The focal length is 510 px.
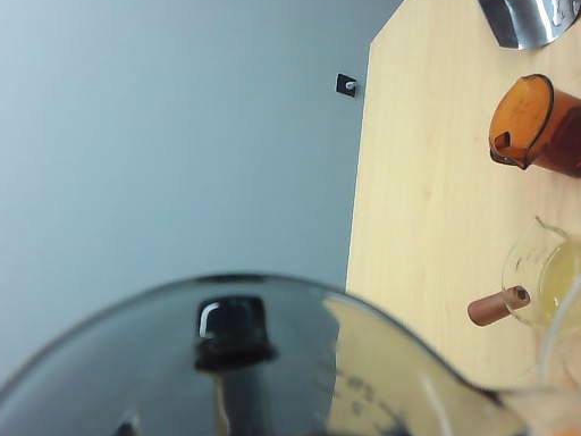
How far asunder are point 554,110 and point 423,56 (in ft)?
1.177

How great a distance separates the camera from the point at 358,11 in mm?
2389

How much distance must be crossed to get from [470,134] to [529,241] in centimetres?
15.4

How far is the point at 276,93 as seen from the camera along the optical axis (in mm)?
2078

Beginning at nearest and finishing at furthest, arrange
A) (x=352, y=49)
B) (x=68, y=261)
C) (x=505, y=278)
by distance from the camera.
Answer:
1. (x=505, y=278)
2. (x=68, y=261)
3. (x=352, y=49)

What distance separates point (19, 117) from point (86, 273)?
0.519 metres

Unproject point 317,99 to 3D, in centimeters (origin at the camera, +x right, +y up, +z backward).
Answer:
(11.1, 49.1, -215.4)

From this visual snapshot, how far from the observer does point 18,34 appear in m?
1.688

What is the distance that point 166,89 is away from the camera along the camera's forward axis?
1.869 metres

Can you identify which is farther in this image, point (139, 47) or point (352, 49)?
point (352, 49)

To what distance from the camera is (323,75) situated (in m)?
2.210

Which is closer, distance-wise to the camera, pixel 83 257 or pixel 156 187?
pixel 83 257

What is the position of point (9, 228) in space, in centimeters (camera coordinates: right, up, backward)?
(-80.9, -3.2, -152.4)

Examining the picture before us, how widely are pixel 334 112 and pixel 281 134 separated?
28.0 centimetres

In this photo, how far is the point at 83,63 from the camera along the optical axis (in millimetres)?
1760

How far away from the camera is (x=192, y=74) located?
193.4cm

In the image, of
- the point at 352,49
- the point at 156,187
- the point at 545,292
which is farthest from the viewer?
the point at 352,49

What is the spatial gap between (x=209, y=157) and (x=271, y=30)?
2.159 feet

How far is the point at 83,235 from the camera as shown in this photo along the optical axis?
1.602 metres

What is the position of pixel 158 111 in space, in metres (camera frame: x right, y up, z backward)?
(-0.459, 0.368, -1.831)

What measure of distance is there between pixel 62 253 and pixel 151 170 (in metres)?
0.390

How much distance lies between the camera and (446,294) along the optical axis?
47.5 cm

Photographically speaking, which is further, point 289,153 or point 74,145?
point 289,153
